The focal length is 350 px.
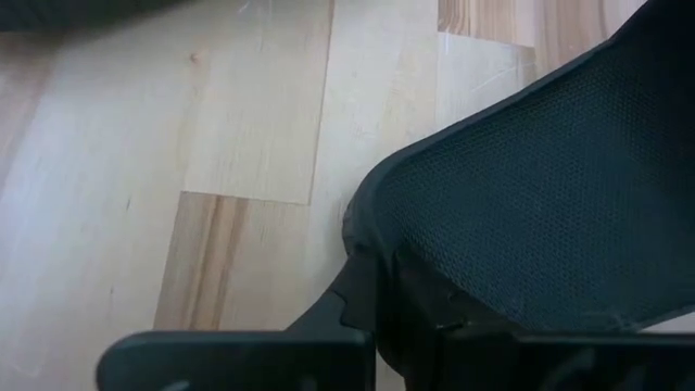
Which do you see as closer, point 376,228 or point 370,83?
point 376,228

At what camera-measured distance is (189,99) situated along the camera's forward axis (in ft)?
0.386

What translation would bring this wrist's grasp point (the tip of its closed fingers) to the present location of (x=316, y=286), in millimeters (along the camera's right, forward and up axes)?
(-20, 1, -9)

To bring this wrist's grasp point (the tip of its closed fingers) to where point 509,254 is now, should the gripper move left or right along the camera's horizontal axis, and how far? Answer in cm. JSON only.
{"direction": "right", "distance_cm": 4.0}

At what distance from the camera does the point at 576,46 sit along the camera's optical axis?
143mm

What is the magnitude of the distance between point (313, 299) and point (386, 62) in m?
0.088

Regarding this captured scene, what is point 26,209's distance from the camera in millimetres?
104

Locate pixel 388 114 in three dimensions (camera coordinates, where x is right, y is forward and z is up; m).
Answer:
(0.014, 0.126, 0.030)

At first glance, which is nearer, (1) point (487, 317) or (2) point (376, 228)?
(1) point (487, 317)

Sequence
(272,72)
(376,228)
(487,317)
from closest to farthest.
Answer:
(487,317), (376,228), (272,72)

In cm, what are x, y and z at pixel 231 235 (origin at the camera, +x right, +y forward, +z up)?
(-3.6, 11.0, -1.1)

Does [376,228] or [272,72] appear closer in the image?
[376,228]

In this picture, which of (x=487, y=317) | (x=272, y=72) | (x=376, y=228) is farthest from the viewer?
(x=272, y=72)

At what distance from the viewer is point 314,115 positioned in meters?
0.122

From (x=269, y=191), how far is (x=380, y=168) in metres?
0.037

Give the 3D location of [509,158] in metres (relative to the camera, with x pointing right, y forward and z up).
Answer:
(0.054, 0.118, 0.014)

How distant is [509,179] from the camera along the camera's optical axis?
116 mm

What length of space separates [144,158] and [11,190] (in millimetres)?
38

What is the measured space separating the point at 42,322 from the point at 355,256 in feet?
0.297

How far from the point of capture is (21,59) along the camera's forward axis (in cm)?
11.3

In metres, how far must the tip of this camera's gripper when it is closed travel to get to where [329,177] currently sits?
0.032

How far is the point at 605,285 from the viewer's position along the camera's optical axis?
4.38 inches

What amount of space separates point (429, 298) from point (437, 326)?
1.0 centimetres

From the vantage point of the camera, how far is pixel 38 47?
11.5 cm

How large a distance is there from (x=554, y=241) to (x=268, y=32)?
0.397 feet

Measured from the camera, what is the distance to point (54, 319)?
0.325ft

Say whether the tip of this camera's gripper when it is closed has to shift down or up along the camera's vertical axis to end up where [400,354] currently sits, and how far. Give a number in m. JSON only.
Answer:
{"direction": "down", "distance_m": 0.019}
